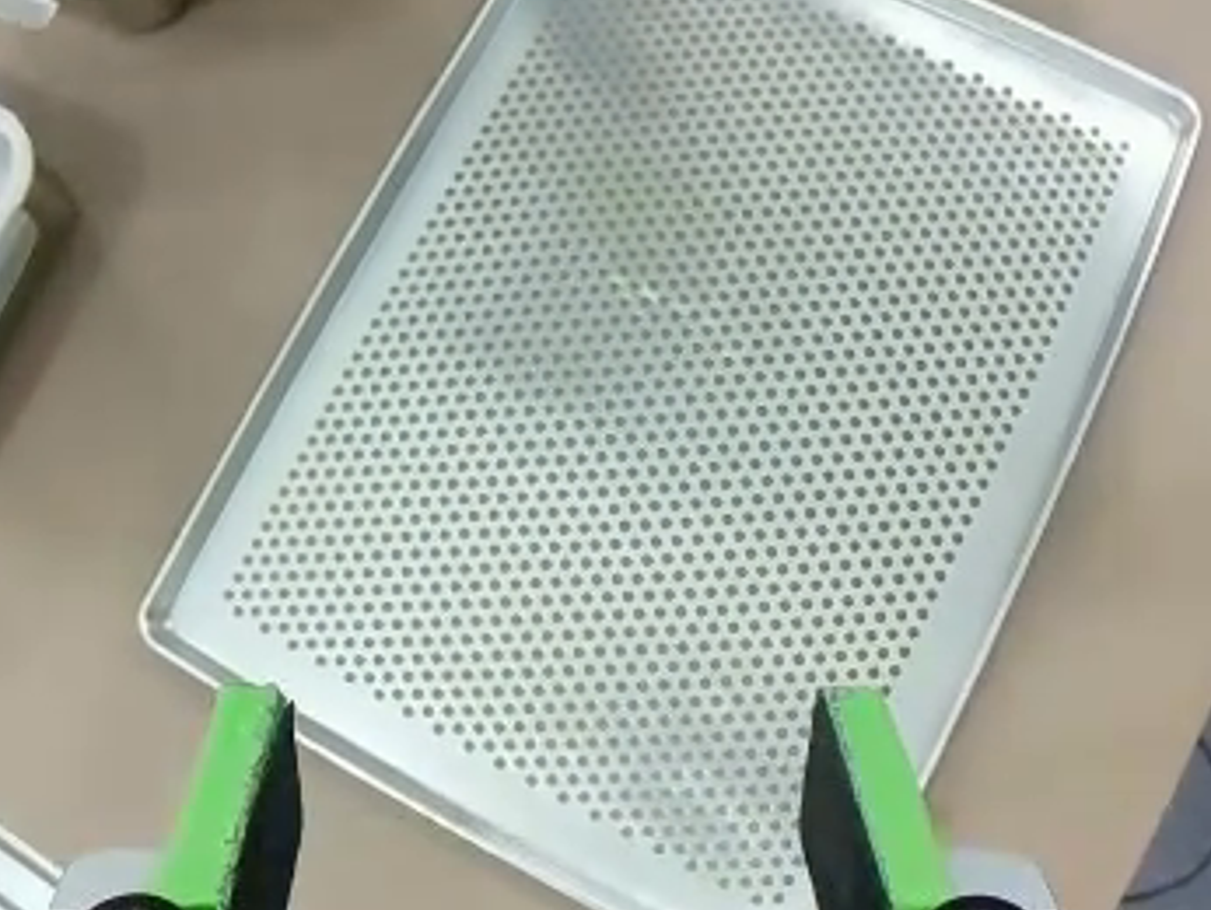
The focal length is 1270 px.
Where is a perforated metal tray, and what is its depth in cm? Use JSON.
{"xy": [673, 407], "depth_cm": 50.3}
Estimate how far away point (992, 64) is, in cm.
51.9
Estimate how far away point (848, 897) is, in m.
0.113
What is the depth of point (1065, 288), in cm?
49.1
